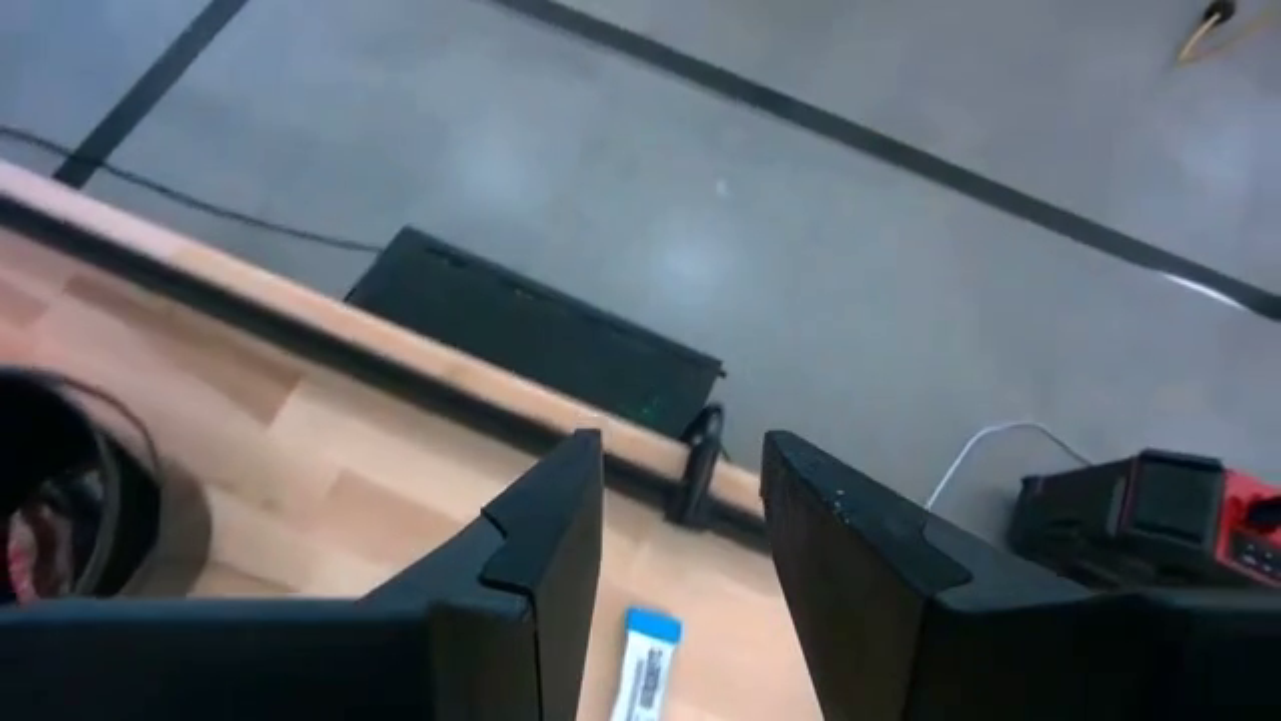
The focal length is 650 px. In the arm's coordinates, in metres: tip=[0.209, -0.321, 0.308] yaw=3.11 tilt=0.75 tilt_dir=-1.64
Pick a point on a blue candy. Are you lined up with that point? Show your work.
Blue candy: at (645, 667)
Where the gripper would land if it went straight down: (633, 580)
Offset right in the image ≈ 0.008 m
Offset up in the image ≈ -0.048 m
Image right, in the arm's axes = (cos(yaw), sin(yaw)) = (cos(3.11), sin(3.11)) = (-1.000, 0.032)
Image up, in the arm's axes = (-sin(yaw), cos(yaw)) = (-0.032, -1.000)
Move = offset right · image right + offset up · image up = 0.008 · (-1.000, 0.032) + (-0.048) · (-0.032, -1.000) = (-0.006, 0.048) m
Target = tip + move = (0.209, -0.321) + (-0.006, 0.048) = (0.203, -0.273) m
Length of the move = √((-0.006)² + 0.048²) = 0.048 m
Lined up (within 0.02 m)? 0.048 ≥ 0.02, so no
